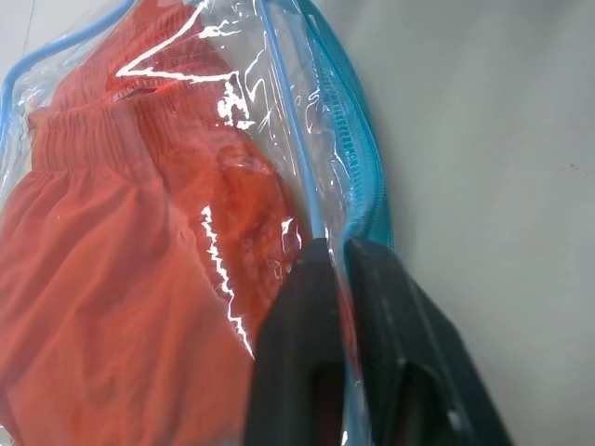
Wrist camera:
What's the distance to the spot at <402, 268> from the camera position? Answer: 7.6 cm.
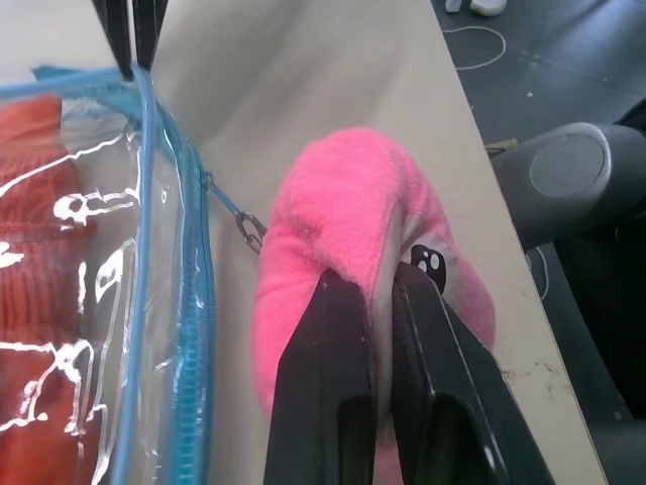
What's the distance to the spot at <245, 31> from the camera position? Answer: 24.3 cm.
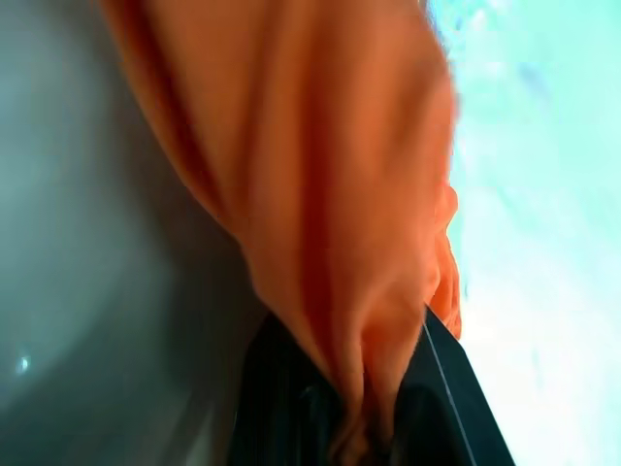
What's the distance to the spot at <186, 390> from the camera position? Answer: 7.6 cm.
